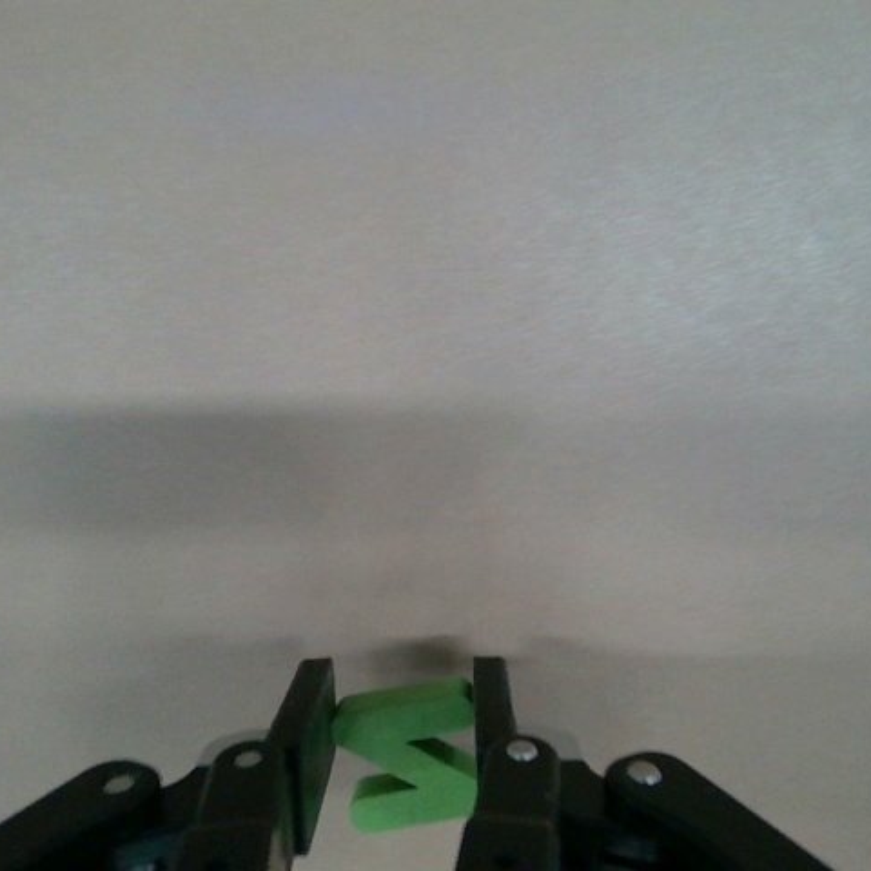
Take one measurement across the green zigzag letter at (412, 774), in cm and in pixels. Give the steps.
Physical span ≈ 3.0 cm
Opposite edges: (398, 687), (420, 823)
Apparent span = sqrt((420 - 398)^2 + (823 - 687)^2) = 138 px
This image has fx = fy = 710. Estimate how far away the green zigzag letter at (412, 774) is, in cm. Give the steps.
Distance from the camera = focal length * physical span / apparent span = 710 * 3.0 / 138 = 15.4 cm
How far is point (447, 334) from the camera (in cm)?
16.6
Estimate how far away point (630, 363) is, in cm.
16.6
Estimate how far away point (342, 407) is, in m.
0.169
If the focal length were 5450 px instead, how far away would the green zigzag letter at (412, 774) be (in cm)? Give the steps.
Distance from the camera = focal length * physical span / apparent span = 5450 * 3.0 / 138 = 118.5 cm
